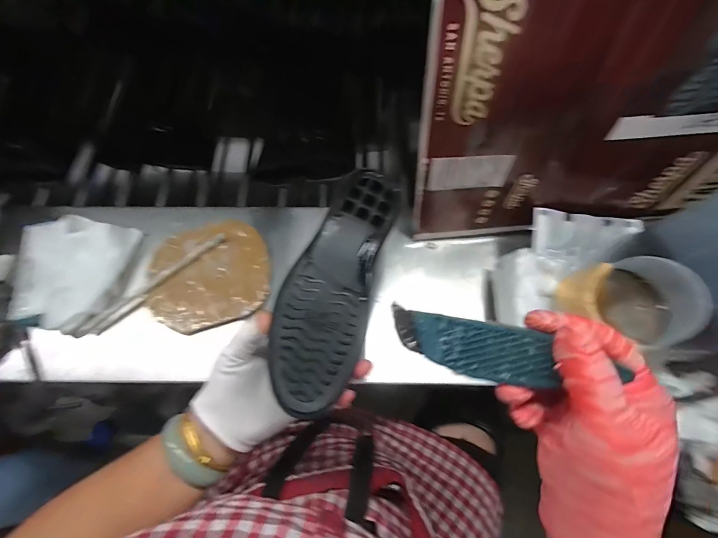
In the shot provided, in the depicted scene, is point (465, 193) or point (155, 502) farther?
point (465, 193)

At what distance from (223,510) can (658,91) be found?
1.544 ft

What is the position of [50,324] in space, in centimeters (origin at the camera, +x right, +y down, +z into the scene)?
(-36.4, 6.5, 39.2)

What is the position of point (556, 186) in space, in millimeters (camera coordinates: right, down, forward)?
(222, -93, 373)

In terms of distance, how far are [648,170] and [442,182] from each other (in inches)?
8.75

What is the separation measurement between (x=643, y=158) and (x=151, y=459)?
21.53 inches

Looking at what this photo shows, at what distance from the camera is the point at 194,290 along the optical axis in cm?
42.1

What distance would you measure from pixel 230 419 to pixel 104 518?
12.0 centimetres

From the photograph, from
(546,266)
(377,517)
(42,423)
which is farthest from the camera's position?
(42,423)

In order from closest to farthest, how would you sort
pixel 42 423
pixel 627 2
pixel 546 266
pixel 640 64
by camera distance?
1. pixel 627 2
2. pixel 640 64
3. pixel 546 266
4. pixel 42 423

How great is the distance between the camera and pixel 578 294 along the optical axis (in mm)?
335

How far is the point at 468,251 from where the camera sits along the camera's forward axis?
0.581m

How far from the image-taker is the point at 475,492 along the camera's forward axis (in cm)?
44.2

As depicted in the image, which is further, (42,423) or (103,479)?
(42,423)

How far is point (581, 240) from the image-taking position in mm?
402

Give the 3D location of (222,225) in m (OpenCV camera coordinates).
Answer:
(-0.182, -0.058, 0.444)

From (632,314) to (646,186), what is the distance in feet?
0.494

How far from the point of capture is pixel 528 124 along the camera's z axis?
298 mm

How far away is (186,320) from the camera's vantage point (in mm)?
406

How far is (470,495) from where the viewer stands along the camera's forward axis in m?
0.434

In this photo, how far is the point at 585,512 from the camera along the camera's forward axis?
174 mm

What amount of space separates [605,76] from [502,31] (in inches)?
3.72

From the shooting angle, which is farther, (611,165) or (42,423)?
(42,423)
